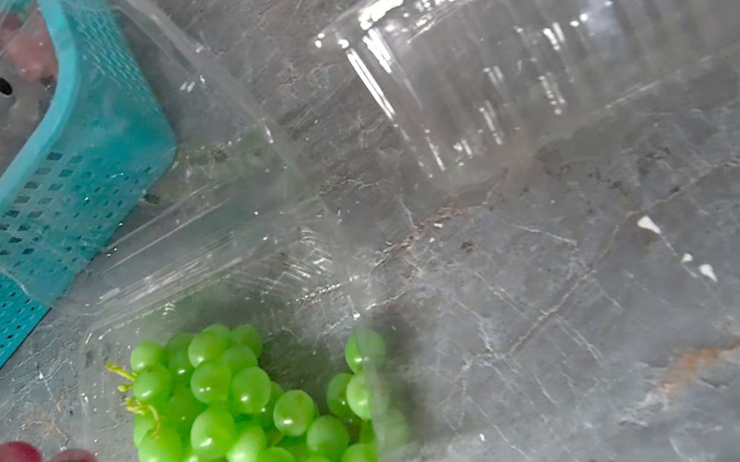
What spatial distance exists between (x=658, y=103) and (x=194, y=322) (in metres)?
0.27

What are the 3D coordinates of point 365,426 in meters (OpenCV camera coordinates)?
(-0.003, 0.079, 0.227)

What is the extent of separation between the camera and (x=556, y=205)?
8.93 inches

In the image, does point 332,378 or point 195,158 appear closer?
point 332,378

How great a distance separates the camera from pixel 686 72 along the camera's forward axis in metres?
0.21

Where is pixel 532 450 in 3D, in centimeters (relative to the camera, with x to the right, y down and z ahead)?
(6.6, 8.4, 21.8)

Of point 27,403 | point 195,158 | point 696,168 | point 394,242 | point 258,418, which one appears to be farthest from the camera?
point 27,403

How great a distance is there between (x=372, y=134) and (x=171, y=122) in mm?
163

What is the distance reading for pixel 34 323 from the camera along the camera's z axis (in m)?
0.37

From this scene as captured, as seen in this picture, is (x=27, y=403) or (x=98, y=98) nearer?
(x=98, y=98)

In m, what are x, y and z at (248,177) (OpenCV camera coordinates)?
(-0.077, -0.031, 0.309)

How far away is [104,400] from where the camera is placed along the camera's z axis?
338 millimetres

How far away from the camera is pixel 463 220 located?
0.801ft

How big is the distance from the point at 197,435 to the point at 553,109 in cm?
20.7

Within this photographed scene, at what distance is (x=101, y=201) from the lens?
0.32 metres

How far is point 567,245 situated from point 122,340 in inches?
11.24

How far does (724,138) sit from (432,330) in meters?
0.14

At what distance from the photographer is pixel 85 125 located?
25.8 cm

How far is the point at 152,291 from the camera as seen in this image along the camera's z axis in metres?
0.33

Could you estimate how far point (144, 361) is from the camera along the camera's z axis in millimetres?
272

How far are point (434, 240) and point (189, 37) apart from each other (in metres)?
0.23

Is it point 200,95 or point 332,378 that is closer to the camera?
point 332,378

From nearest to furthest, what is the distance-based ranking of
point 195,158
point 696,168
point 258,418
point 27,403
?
point 696,168 → point 258,418 → point 195,158 → point 27,403
